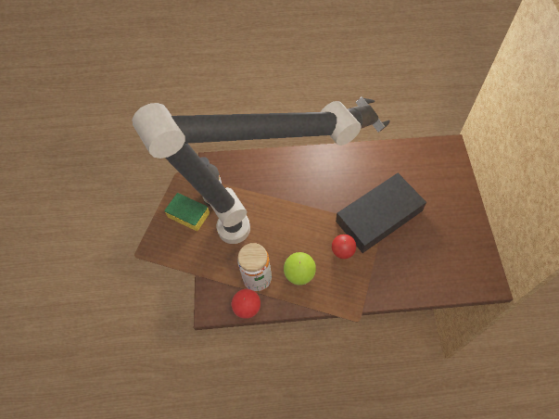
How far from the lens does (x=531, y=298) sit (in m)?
1.965

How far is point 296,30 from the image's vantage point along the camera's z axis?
2.738m

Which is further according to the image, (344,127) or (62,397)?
(62,397)

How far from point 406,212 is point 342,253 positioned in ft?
0.697

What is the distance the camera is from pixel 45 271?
2.119 meters

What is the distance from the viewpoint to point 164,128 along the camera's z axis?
84.7 cm

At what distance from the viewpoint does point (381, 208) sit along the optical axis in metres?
1.315

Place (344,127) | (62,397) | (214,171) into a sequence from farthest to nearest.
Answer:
(62,397), (214,171), (344,127)

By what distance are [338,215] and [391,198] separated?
156 millimetres

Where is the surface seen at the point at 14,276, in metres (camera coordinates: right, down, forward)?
(-1.101, 0.277, 2.113)

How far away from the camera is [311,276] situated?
1236mm

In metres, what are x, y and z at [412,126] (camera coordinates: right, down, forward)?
(0.671, -0.417, 2.392)

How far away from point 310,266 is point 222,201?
275 millimetres

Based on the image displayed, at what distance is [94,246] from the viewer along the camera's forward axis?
2162mm

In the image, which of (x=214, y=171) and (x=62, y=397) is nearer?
(x=214, y=171)

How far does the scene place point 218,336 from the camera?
6.427 feet

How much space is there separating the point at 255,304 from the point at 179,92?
1.654m

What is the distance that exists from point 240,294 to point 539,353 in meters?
1.329

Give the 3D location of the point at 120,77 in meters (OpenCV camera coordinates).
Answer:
(-0.844, -0.706, 2.614)

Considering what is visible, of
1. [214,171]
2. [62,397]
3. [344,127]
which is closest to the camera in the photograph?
[344,127]

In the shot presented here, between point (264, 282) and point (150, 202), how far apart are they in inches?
46.27

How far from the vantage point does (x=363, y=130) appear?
2393 mm
